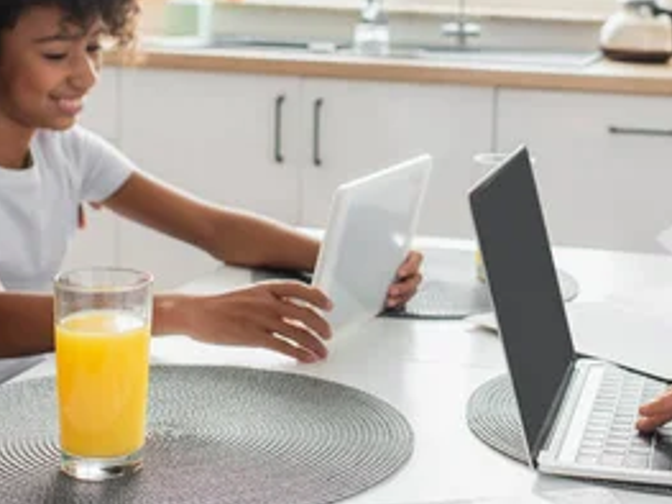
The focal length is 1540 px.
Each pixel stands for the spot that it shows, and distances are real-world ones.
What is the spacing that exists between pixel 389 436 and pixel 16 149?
928 millimetres

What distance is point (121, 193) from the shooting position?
2211 mm

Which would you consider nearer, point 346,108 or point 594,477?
point 594,477

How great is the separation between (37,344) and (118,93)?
197cm

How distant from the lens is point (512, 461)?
1250 mm

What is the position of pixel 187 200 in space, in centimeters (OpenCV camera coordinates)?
(-21, -7, 217)

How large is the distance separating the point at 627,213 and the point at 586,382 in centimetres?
191

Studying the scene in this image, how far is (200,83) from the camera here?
3.53 meters

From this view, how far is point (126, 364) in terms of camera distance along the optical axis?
121cm

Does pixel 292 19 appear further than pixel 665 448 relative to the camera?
Yes

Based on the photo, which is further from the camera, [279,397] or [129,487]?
[279,397]

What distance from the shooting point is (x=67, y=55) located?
79.3 inches

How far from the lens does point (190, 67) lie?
11.6 ft

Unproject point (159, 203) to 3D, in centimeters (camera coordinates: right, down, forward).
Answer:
(-25, -7, 219)

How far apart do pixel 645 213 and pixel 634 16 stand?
52 cm

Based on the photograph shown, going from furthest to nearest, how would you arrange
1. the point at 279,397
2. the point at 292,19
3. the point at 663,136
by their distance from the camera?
the point at 292,19 > the point at 663,136 > the point at 279,397

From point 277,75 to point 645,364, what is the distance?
2076 mm

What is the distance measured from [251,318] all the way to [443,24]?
2.55m

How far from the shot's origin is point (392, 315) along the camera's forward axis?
68.5 inches

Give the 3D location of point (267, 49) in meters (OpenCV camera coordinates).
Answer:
(-0.17, -0.49, 3.71)

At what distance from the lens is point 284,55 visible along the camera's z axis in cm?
353

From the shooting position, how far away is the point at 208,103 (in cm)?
354

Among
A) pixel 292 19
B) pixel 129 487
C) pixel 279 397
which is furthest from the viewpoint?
pixel 292 19
